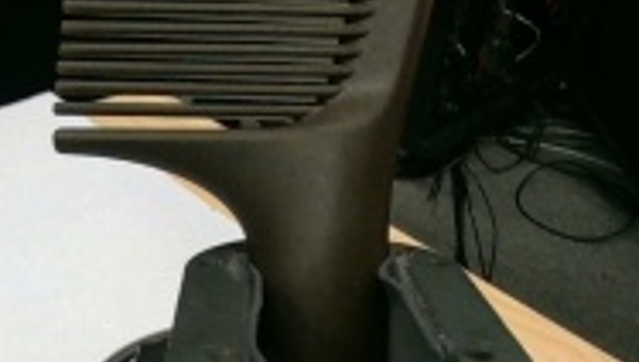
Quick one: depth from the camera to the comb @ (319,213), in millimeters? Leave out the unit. 84
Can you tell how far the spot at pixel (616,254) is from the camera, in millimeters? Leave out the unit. 1547
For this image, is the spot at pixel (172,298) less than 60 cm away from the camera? Yes.
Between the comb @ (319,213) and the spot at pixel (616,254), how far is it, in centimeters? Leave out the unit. 158.6
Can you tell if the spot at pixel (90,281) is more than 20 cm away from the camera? Yes.
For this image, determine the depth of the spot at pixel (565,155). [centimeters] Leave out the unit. 186.7
